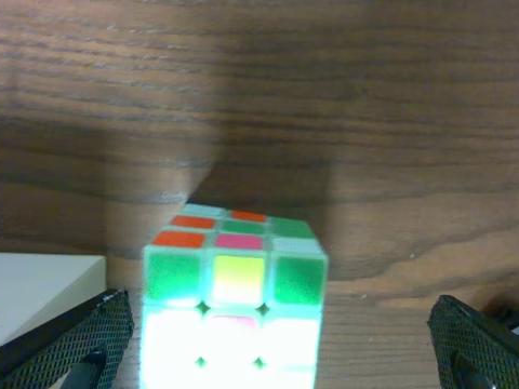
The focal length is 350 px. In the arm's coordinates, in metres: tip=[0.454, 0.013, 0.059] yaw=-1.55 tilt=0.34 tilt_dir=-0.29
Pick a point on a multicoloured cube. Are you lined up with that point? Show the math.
Multicoloured cube: pixel (235, 263)
Where the gripper would land: (272, 302)
Gap right in the image ≈ -0.011 m
Gap up in the image ≈ 0.012 m
Image right, in the arm's axes = (cos(yaw), sin(yaw)) = (cos(-1.55), sin(-1.55)) = (0.021, -1.000)
Image up, in the arm's axes = (-sin(yaw), cos(yaw)) = (1.000, 0.021)
Move = gap right * image right + gap up * image up = -0.011 * (0.021, -1.000) + 0.012 * (1.000, 0.021) = (0.012, 0.011) m
New position = tip + move = (0.454, 0.013) + (0.012, 0.011) = (0.466, 0.024) m
Distance to move = sqrt(0.012^2 + 0.011^2) = 0.016 m
Lined up (within 0.02 m)? 0.016 < 0.02, so yes
